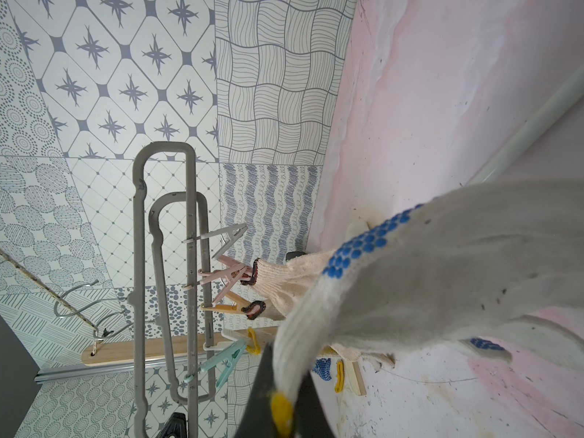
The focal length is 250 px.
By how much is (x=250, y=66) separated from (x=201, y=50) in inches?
3.91

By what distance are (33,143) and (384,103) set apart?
0.705m

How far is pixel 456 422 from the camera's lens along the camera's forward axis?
0.913 feet

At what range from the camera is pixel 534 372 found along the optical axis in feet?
0.687

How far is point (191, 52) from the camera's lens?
47.0 cm

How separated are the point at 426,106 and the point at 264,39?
1.156 ft

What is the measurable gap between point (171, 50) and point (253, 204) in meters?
0.374

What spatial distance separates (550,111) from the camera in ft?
0.634

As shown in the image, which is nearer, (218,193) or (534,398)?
(534,398)

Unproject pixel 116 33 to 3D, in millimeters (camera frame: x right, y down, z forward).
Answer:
(-325, -320, 428)

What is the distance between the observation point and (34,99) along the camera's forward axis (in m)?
0.452

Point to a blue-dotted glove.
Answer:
(463, 265)

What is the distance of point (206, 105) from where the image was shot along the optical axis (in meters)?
0.527

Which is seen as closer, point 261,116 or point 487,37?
point 487,37

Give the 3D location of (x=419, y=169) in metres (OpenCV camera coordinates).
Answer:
(0.161, -0.058, 0.320)

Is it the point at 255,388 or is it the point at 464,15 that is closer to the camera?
the point at 255,388

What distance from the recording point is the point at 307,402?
0.216ft

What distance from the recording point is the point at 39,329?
30.58 inches
